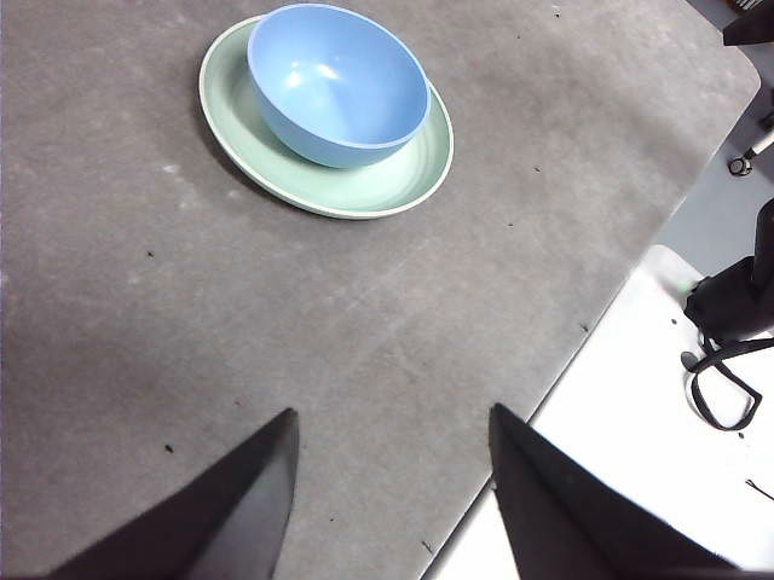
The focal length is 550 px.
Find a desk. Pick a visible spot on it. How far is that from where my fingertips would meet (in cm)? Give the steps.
Where the fingertips would meet: at (400, 422), depth: about 12.3 cm
Desk: at (363, 314), depth: about 38.2 cm
Ahead = object depth - fingertip depth = 38.2 - 12.3 = 25.9 cm
Right of the fingertips: about -2.4 cm
Down from the fingertips: about -1.3 cm
Straight-line distance = sqrt(ahead^2 + right^2 + down^2) = sqrt(25.9^2 + (-2.4)^2 + (-1.3)^2) = 26.0 cm
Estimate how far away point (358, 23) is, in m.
0.431
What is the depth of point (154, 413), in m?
0.305
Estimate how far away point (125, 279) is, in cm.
33.2
